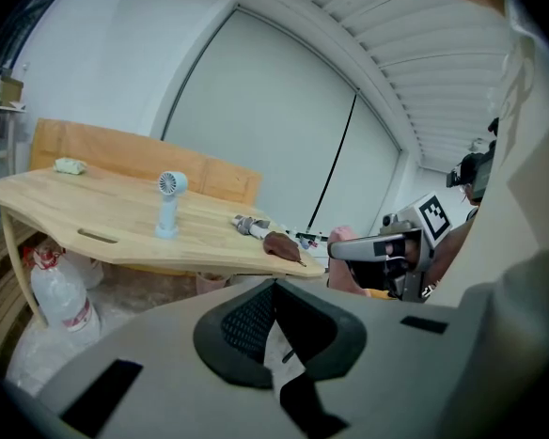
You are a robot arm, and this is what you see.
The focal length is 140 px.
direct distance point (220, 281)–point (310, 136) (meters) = 1.598
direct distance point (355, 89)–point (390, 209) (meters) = 2.216
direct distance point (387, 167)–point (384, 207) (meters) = 0.782
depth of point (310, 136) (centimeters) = 136.7
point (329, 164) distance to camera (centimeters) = 159.6
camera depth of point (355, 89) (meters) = 1.309
